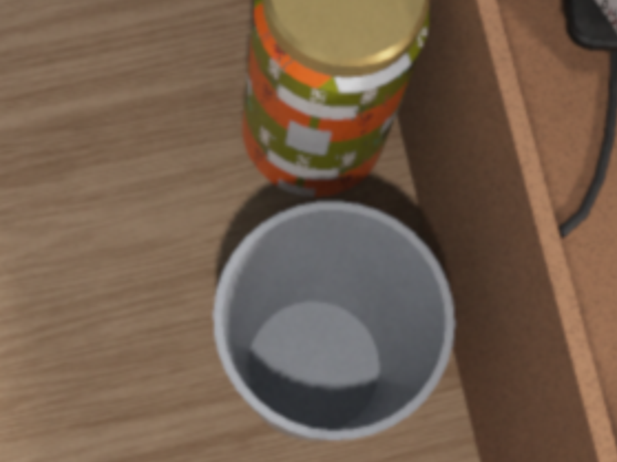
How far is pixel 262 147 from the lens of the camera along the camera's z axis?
0.621 m

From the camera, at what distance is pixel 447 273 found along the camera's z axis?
0.626m

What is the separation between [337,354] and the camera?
25.02 inches

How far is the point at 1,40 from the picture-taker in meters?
0.665
